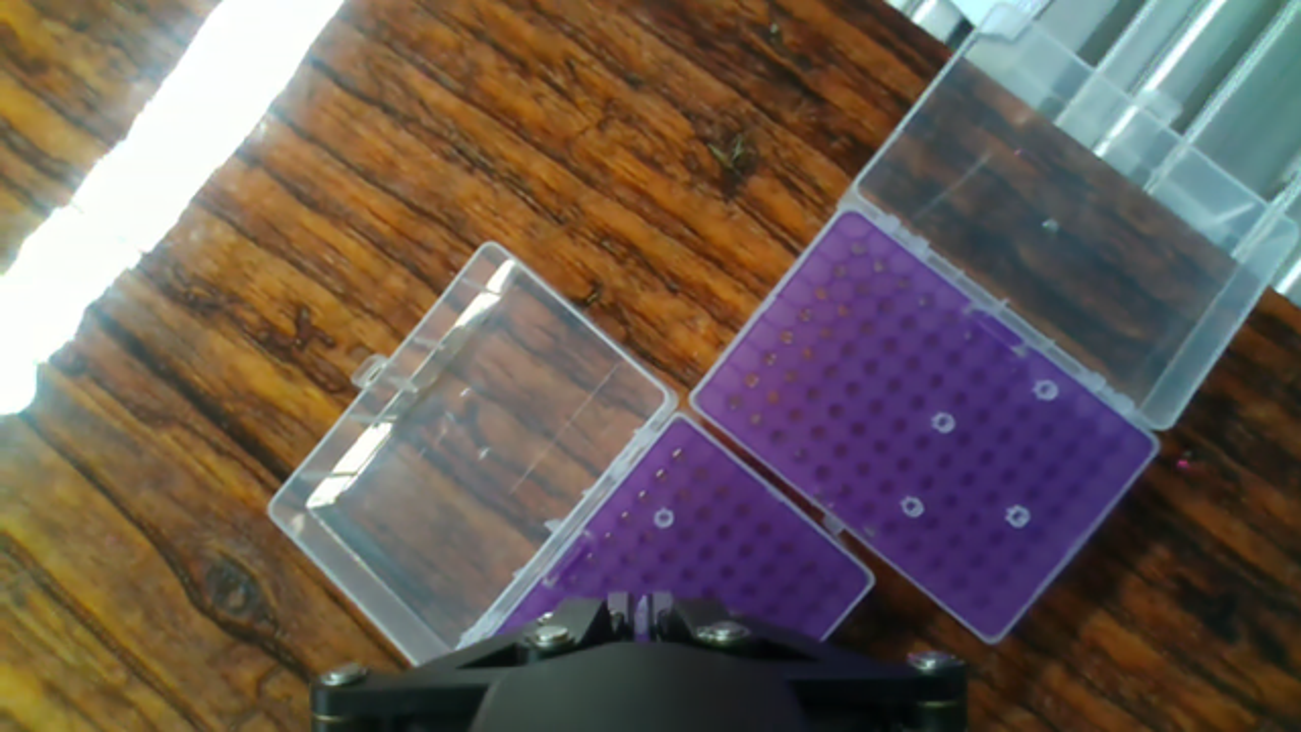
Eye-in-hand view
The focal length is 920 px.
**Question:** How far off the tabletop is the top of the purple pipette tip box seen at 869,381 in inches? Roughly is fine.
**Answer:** 2

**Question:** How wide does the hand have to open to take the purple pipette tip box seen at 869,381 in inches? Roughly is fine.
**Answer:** 3

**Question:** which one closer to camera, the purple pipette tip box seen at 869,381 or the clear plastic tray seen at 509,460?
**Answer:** purple pipette tip box

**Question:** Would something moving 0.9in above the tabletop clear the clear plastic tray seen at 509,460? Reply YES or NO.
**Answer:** NO

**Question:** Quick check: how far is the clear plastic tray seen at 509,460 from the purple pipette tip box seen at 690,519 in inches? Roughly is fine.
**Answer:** 3

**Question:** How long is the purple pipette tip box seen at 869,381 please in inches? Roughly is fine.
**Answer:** 5

